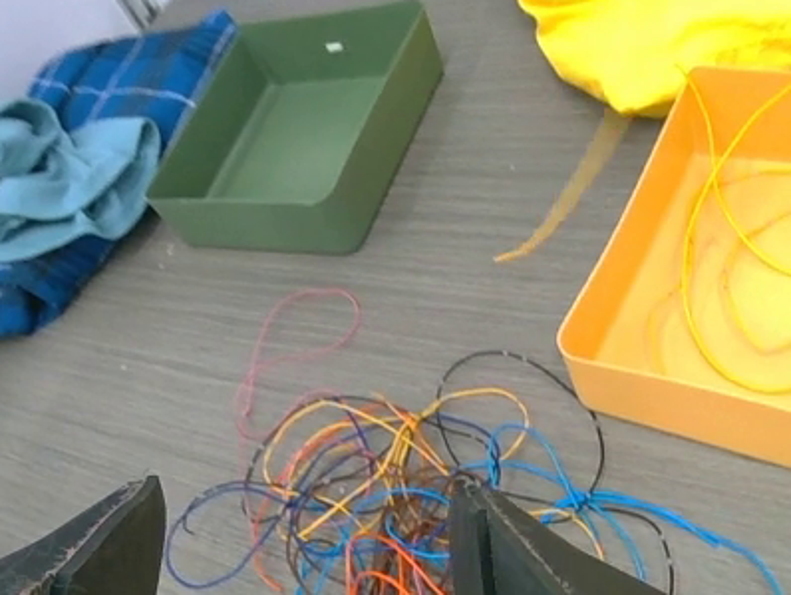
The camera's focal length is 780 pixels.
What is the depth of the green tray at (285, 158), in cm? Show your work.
Actual size ≈ 21.3 cm
Opposite edges: (241, 246), (353, 10)
Size in pixels = √((353 - 241)² + (246 - 10)²) = 261 px
Distance from the camera = focal length × actual size / size in pixels = 780 × 21.3 / 261 = 63.7 cm
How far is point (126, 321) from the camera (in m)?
0.650
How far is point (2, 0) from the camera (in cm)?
82.0
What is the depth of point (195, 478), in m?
0.534
